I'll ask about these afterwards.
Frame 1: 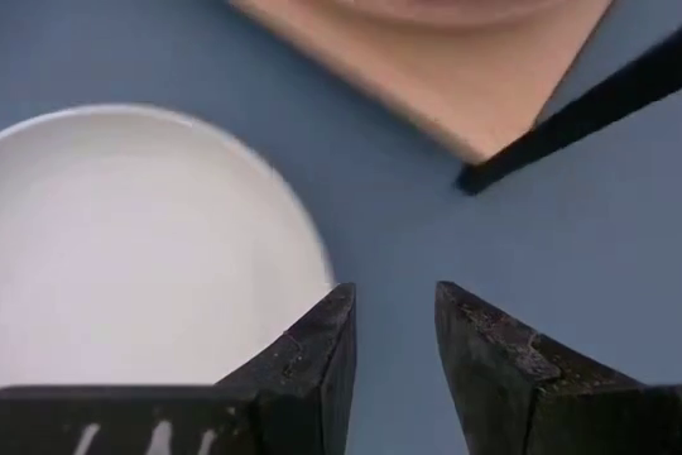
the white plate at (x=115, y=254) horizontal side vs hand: left
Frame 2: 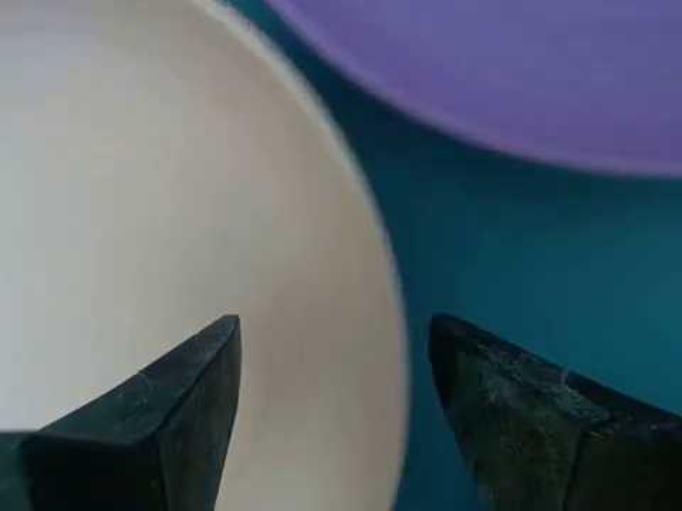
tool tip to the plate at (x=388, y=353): 1.3 centimetres
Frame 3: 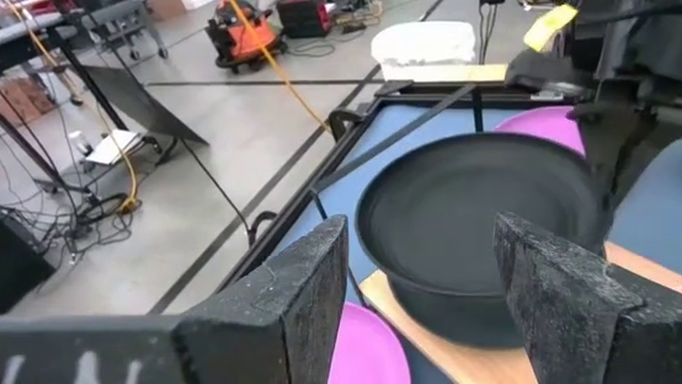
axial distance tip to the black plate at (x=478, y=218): 21.0 centimetres
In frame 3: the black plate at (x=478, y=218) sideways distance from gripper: 6.5 centimetres right
